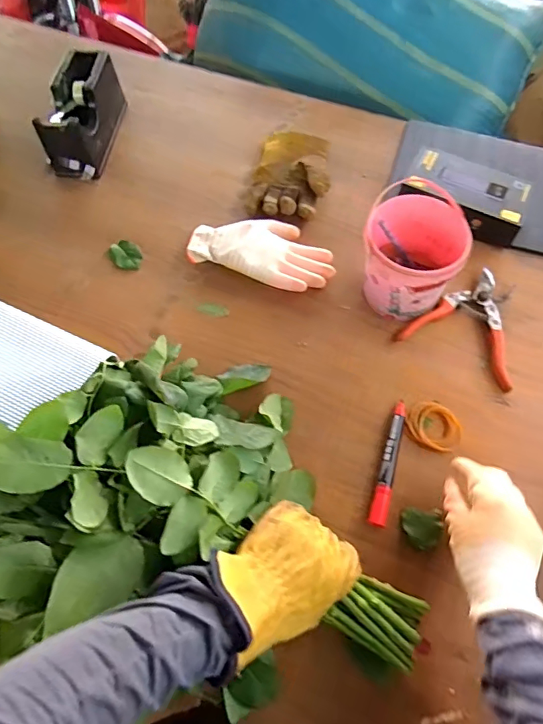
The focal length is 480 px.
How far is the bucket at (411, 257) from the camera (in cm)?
65.4
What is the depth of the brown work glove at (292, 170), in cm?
79.4
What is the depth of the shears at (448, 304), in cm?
68.5
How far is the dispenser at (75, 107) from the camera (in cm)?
80.0
